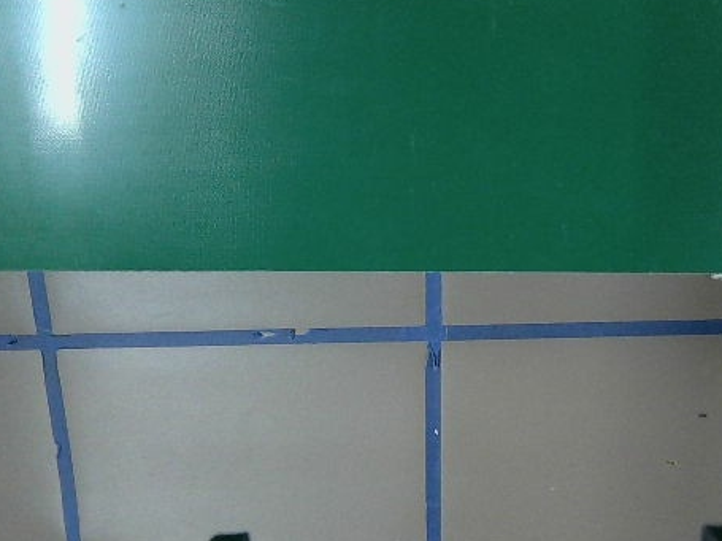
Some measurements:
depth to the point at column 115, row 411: 49 cm
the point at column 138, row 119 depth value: 37 cm
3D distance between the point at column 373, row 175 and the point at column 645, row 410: 25 cm
